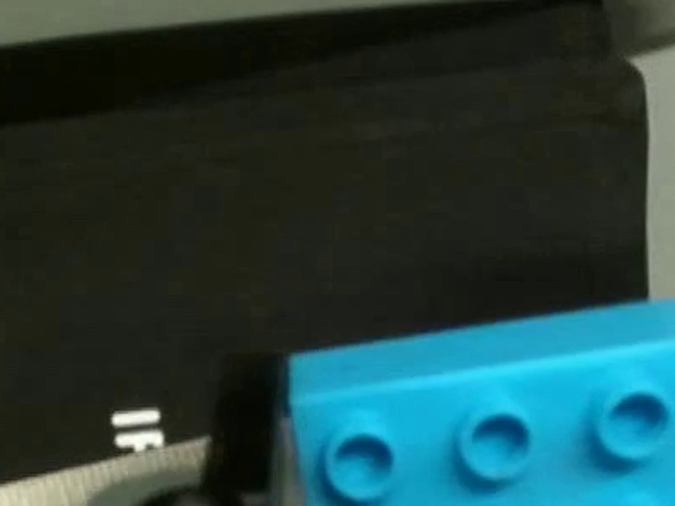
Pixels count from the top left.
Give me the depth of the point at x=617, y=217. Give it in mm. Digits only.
226
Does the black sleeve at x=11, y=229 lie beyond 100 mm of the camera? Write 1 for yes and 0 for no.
1
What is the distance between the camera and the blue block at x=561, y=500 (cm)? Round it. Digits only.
16
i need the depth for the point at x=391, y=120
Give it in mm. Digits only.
224
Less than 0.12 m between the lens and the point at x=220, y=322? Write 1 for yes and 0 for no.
0
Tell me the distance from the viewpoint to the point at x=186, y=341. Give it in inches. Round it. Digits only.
9
